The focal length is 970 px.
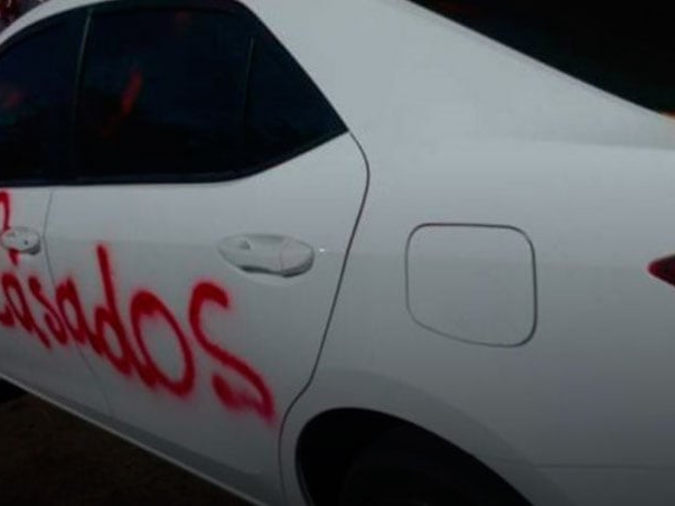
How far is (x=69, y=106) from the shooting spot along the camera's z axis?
2735 mm

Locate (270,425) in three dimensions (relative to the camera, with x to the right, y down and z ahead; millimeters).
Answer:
(-152, 391, 2181)

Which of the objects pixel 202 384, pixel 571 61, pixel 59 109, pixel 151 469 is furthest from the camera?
pixel 151 469

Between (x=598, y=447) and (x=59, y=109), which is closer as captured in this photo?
(x=598, y=447)

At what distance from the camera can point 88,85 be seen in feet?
8.76

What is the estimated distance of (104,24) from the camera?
262 centimetres

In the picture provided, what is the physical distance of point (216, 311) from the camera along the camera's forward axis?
216cm

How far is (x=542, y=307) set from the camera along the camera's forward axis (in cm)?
159

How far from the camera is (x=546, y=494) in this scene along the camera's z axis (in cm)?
168

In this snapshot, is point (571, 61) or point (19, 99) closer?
point (571, 61)

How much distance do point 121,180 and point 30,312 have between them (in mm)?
707

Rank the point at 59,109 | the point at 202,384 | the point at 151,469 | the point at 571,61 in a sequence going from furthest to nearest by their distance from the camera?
the point at 151,469, the point at 59,109, the point at 202,384, the point at 571,61

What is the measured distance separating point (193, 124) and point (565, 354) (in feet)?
3.75

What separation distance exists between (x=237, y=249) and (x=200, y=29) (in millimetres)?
598

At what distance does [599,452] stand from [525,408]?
0.14 m

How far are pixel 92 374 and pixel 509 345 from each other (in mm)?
1582

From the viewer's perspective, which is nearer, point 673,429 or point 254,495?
point 673,429

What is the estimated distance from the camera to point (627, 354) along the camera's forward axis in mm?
1513

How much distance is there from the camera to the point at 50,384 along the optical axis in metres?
3.14

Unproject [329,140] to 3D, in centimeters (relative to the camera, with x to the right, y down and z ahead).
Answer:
(-2, -23, 195)

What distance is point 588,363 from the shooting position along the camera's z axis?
1.55m

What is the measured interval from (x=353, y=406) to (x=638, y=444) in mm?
581

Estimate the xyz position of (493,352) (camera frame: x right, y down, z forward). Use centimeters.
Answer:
(26, 17, 165)
